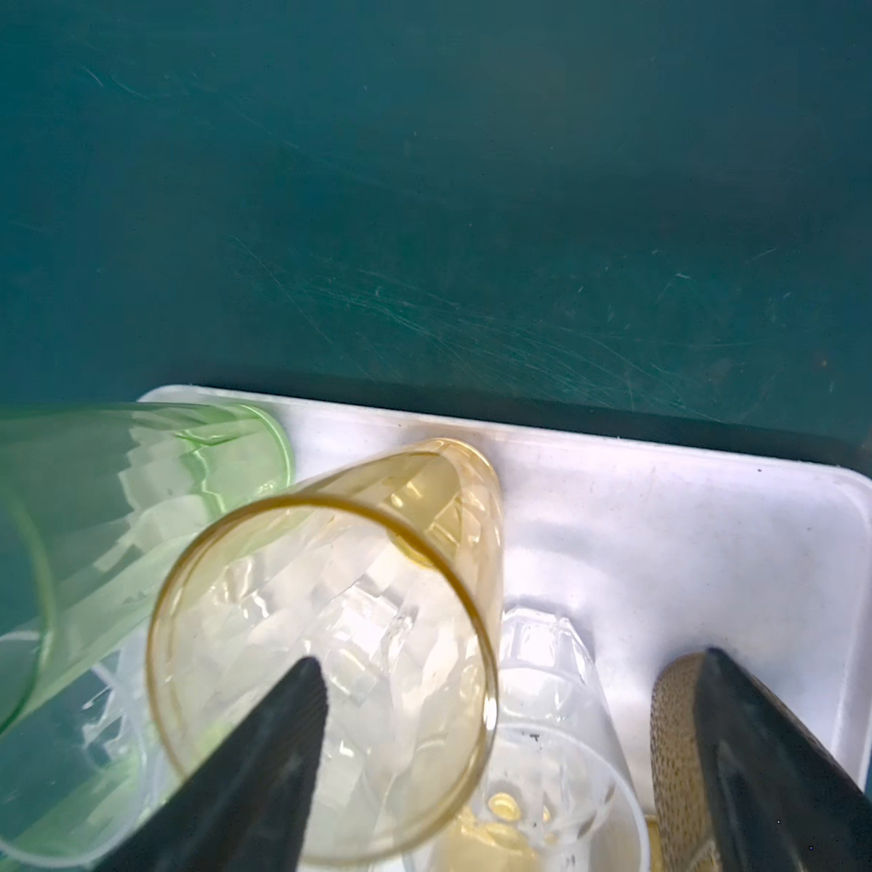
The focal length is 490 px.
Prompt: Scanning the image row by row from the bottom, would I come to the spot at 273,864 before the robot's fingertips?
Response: yes

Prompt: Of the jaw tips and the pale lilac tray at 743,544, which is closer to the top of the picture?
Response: the pale lilac tray at 743,544

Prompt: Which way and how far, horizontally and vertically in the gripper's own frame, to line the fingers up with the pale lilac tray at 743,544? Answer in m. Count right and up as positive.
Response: (0.120, -0.073)

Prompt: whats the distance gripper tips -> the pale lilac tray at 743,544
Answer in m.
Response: 0.189

